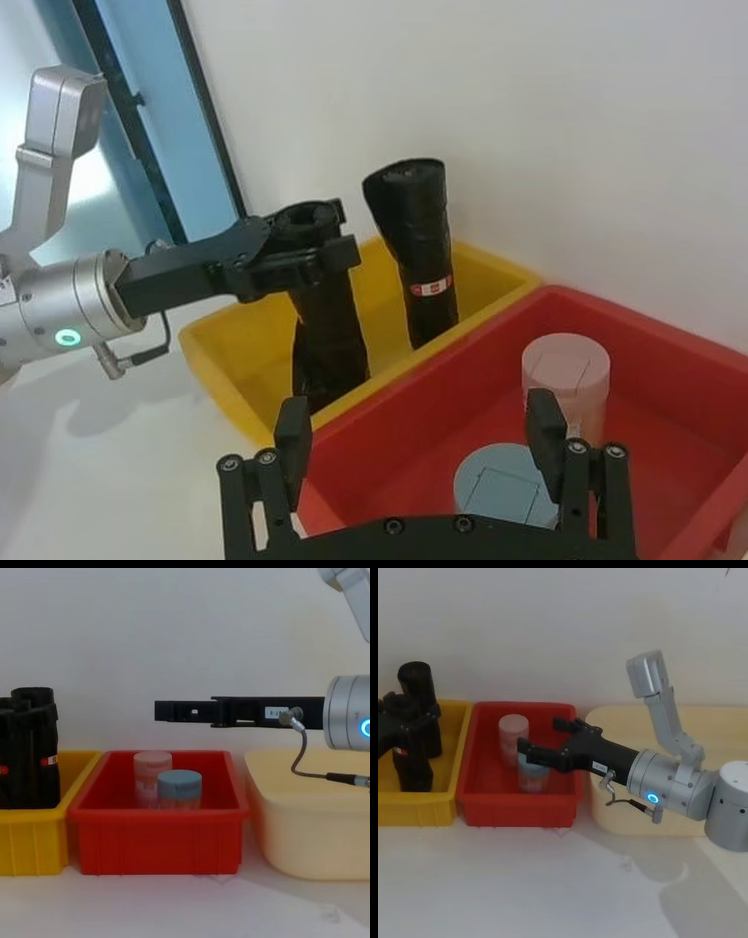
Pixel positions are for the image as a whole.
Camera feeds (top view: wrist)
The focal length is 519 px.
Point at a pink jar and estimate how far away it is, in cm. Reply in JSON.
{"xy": [565, 372], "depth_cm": 28.7}
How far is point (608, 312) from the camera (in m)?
0.348
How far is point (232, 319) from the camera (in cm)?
43.1
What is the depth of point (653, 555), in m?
0.271
